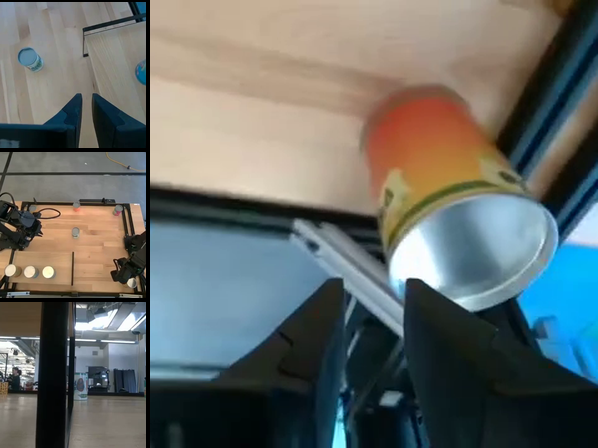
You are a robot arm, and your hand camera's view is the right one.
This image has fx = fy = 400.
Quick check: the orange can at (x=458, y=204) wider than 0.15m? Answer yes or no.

No

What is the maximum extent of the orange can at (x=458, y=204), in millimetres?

118mm

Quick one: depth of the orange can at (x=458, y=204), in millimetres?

157mm

